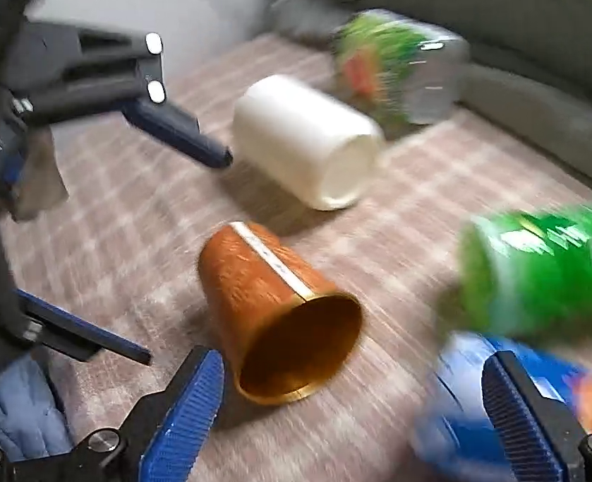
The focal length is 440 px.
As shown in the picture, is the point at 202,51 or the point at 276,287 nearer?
the point at 276,287

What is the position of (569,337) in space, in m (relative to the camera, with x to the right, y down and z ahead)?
(0.159, 0.058, 0.215)

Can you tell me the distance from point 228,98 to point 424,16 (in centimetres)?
22.8

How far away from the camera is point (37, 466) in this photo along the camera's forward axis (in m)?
0.073

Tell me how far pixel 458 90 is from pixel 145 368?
33.5 cm

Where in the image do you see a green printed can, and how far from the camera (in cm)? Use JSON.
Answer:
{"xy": [397, 68], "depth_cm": 31.1}

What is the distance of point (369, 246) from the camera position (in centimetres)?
29.0

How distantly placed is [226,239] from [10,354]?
133 millimetres

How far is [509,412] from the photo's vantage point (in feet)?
0.299

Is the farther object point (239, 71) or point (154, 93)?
point (239, 71)

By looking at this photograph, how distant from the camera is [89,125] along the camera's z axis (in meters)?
0.482

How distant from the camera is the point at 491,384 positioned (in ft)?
0.346

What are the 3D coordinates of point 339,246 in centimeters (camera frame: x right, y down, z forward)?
(2.9, 0.4, 29.5)

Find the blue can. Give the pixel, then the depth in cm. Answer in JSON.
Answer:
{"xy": [466, 416], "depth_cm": 14.9}

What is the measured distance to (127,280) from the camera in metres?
0.308

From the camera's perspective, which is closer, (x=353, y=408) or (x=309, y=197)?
(x=353, y=408)

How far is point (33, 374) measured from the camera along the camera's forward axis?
0.251 meters

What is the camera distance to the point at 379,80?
332 millimetres

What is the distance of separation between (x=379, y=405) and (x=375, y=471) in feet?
0.121
